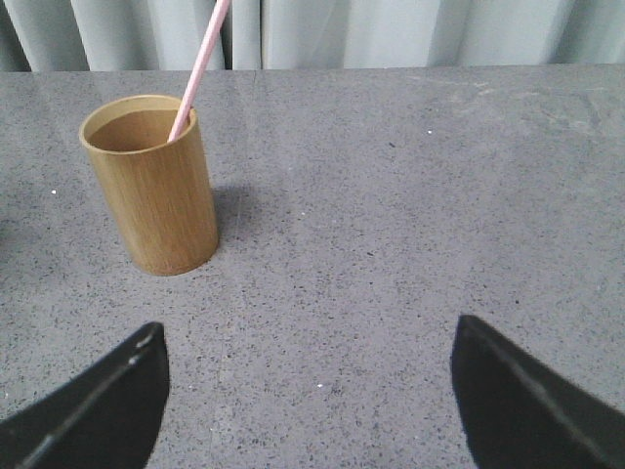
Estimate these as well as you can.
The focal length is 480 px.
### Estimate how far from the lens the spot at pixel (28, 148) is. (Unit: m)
0.546

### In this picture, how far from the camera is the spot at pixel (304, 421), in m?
0.320

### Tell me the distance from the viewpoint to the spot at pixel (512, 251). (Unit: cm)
43.2

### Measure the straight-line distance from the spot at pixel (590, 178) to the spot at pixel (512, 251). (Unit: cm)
15.4

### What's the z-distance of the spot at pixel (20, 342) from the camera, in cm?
36.4

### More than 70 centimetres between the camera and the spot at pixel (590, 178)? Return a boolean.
False

